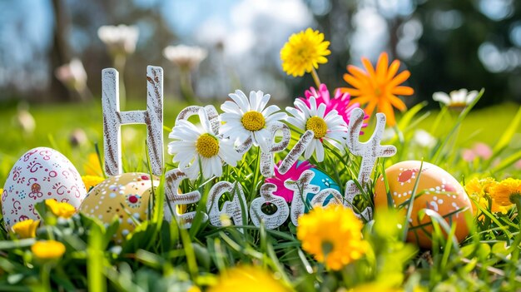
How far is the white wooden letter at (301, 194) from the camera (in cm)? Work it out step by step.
Edges: (288, 179), (296, 226)
True size ≈ 2.7 cm
Apparent size = √((296 - 288)² + (226 - 179)²) = 48 px
Focal length ≈ 570 px
Distance = focal length · true size / apparent size = 570 · 2.7 / 48 = 32.1 cm
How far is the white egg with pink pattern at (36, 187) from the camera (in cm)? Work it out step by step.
Edges: (1, 209), (84, 185)
True size ≈ 4.8 cm
Apparent size = √((84 - 1)² + (209 - 185)²) = 86 px
Distance = focal length · true size / apparent size = 570 · 4.8 / 86 = 31.8 cm
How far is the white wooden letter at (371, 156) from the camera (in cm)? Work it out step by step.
Edges: (376, 114), (370, 216)
True size ≈ 5.9 cm
Apparent size = √((376 - 370)² + (216 - 114)²) = 102 px
Distance = focal length · true size / apparent size = 570 · 5.9 / 102 = 33.0 cm
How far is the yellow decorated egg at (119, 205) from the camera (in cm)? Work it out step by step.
Edges: (159, 181), (114, 238)
True size ≈ 3.8 cm
Apparent size = √((159 - 114)² + (238 - 181)²) = 73 px
Distance = focal length · true size / apparent size = 570 · 3.8 / 73 = 29.7 cm
